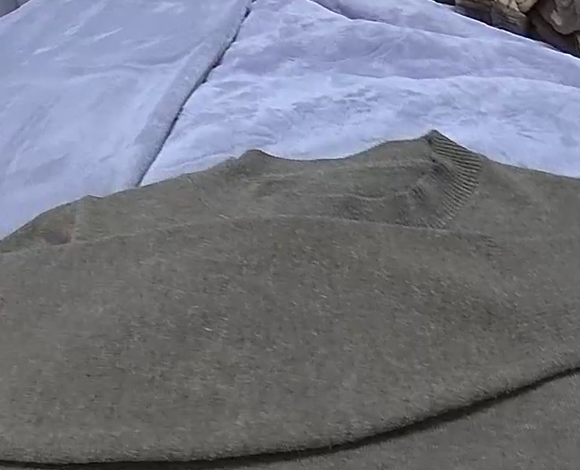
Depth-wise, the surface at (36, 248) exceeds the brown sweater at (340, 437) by 10 cm.
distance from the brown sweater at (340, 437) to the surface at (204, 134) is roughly 25 cm
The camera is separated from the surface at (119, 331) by 21 cm.
